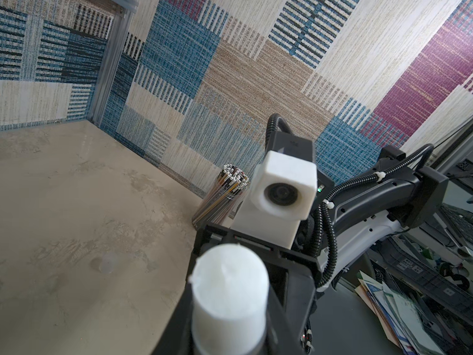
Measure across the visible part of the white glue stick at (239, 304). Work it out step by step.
True size ≈ 2.1 cm
Edge pixels: (192, 304), (267, 304)
Apparent size = 267 - 192 = 75 px
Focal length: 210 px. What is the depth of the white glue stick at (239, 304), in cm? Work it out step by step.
Depth = focal length × true size / apparent size = 210 × 2.1 / 75 = 5.9 cm
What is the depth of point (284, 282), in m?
0.148
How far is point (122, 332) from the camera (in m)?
0.330
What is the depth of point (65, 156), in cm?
54.8
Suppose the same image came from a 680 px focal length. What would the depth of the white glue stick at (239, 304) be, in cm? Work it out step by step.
Depth = focal length × true size / apparent size = 680 × 2.1 / 75 = 19.0 cm
